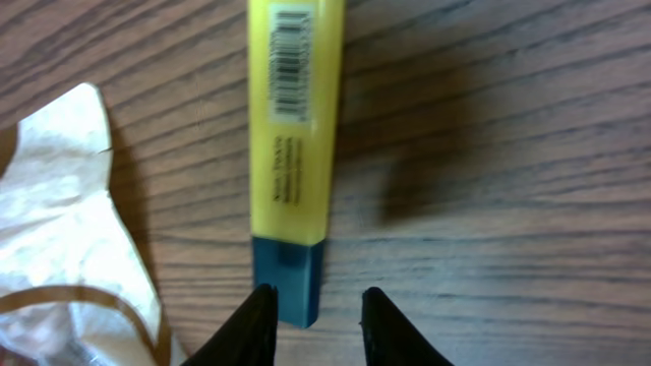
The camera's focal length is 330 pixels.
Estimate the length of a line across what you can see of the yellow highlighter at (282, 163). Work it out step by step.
True span: about 2.5 cm
Opposite edges: (251, 163), (332, 163)
Apparent span = 332 - 251 = 81 px
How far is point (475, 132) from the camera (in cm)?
9.6
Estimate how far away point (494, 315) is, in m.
0.12
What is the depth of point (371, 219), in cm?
11.3
